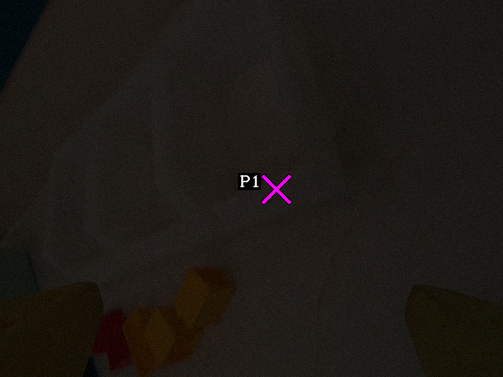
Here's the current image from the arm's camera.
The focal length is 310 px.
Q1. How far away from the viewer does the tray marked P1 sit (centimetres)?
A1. The camera is 20.6 cm from the tray marked P1.

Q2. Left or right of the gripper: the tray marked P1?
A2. Hmm, right.

